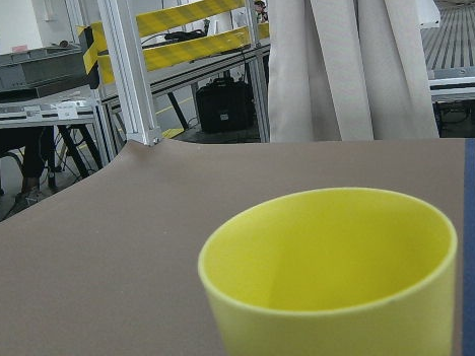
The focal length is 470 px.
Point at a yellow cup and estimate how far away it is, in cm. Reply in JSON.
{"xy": [326, 272], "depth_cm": 17.9}
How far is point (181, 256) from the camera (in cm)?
33.5
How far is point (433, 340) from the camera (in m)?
0.124
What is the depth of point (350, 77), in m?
1.008
